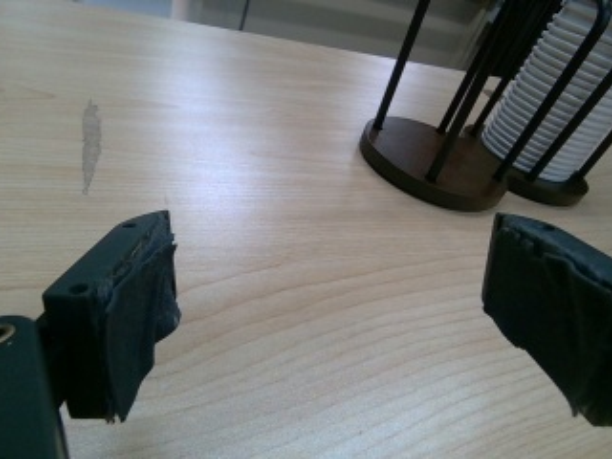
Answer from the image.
Please tell me the depth of the surface at (339, 255) as seen from the camera. Answer: 0.20m.
I want to know how far the surface at (190, 41) is from the surface at (316, 52). Answer: 0.15m.
From this vantage point, how far off is the surface at (316, 52)? Answer: 0.46m.
